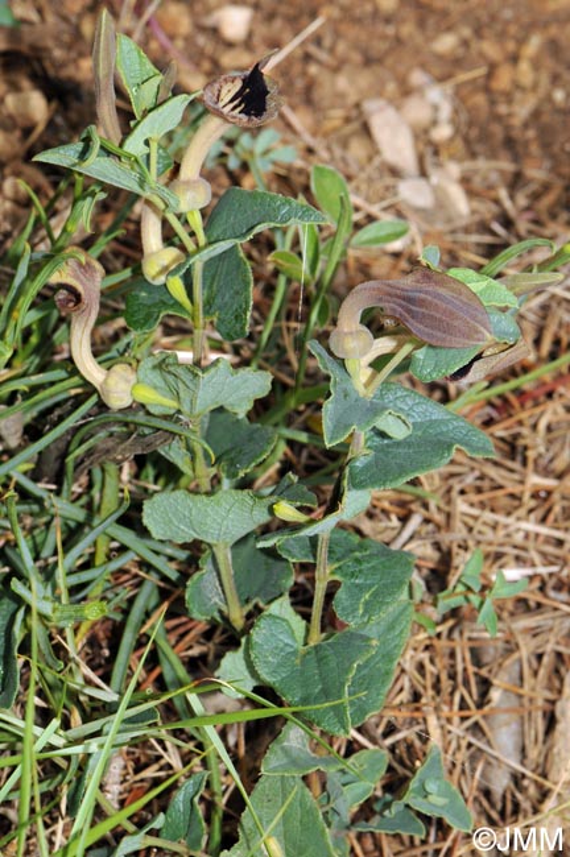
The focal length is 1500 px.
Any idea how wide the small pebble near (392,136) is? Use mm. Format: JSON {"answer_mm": 10}
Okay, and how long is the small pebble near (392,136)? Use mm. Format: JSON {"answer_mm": 23}
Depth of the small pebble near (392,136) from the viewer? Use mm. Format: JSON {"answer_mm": 408}
